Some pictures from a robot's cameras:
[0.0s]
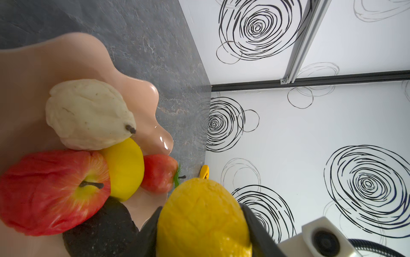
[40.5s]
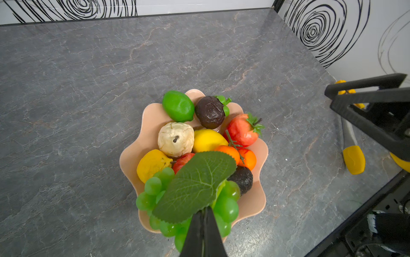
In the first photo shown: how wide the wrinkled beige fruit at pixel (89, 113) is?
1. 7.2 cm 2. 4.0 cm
1. 7.2 cm
